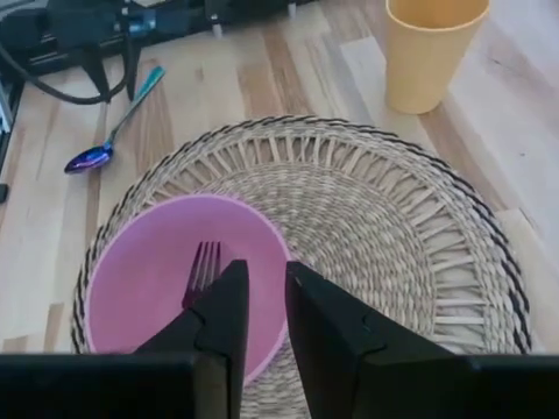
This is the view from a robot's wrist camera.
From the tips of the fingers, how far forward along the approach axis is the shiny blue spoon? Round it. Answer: 0.33 metres.
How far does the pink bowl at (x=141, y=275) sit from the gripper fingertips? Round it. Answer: 0.22 metres.
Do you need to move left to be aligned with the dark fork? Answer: Yes.
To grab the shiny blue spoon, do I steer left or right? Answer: Left.
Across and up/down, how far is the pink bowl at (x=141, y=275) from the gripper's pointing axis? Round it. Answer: 0.09 metres to the left, then 0.10 metres down.
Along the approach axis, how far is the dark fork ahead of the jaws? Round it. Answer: 0.19 metres.
